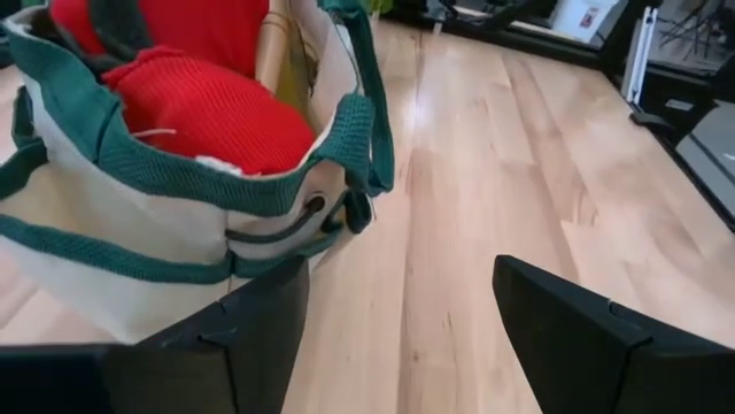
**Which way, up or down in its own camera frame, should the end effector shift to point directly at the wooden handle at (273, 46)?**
up

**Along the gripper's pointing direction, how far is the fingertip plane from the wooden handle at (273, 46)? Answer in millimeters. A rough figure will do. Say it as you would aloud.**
ninety-six millimetres

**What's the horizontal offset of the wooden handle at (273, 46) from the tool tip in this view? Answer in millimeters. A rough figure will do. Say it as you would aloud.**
fifty-seven millimetres to the left

